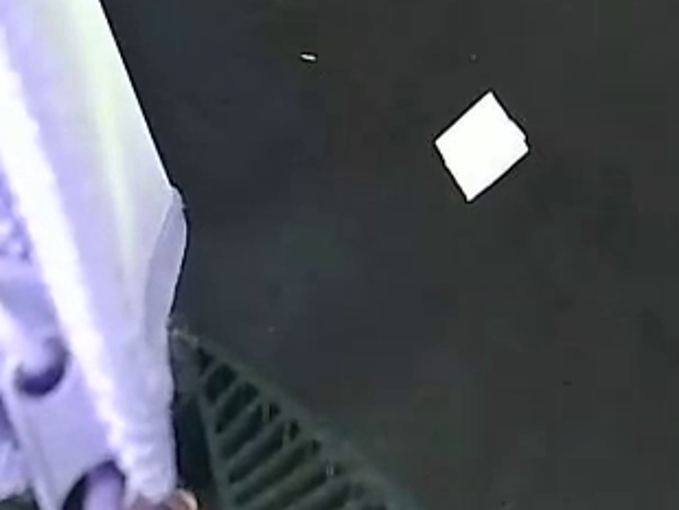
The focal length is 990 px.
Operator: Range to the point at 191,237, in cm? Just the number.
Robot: 28.0
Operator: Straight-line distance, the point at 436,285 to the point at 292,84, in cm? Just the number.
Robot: 7.4
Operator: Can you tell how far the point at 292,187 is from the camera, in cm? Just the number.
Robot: 28.6
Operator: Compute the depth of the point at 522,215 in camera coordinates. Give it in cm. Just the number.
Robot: 30.7
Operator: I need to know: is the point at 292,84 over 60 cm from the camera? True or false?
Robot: false
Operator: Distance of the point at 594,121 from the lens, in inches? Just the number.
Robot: 12.2
